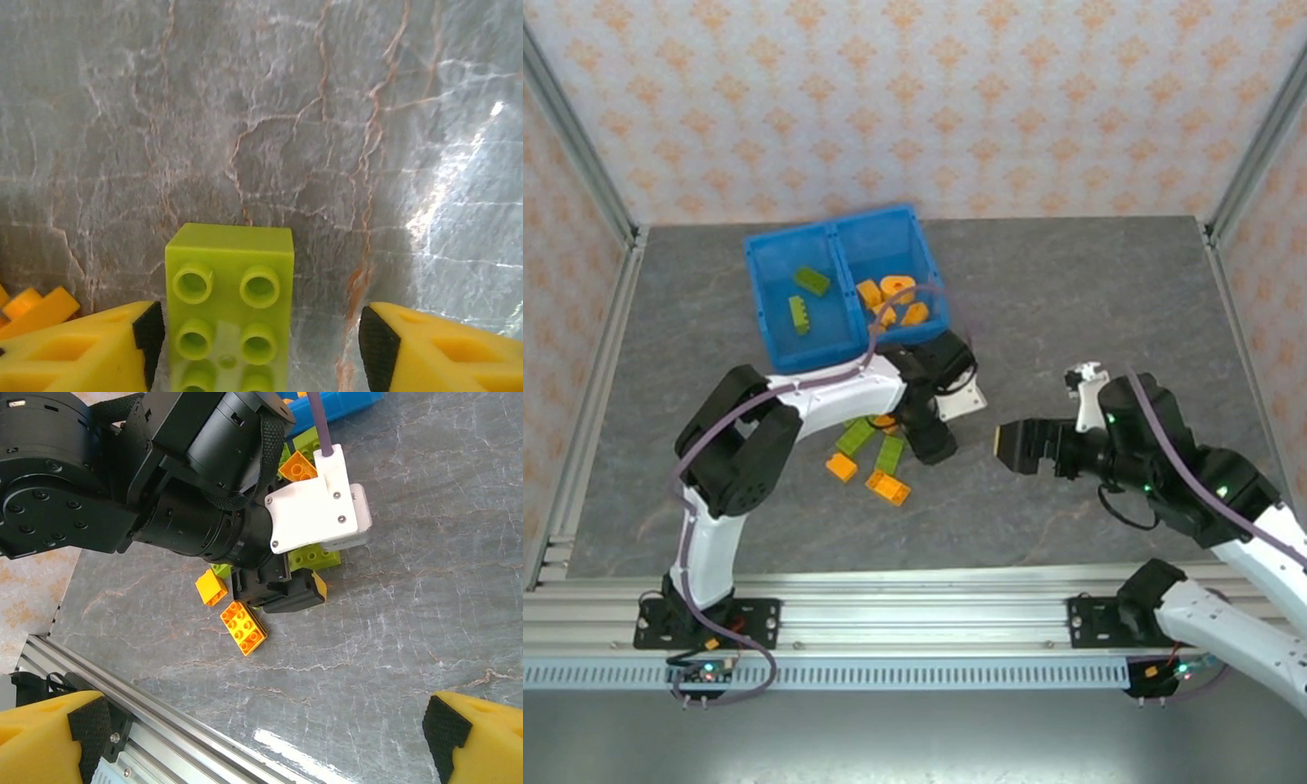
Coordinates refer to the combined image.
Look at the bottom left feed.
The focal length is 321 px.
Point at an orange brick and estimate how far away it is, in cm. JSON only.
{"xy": [243, 627], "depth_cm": 36.3}
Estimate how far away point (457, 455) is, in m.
0.31
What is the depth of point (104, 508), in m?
0.16
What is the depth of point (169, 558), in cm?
50.4
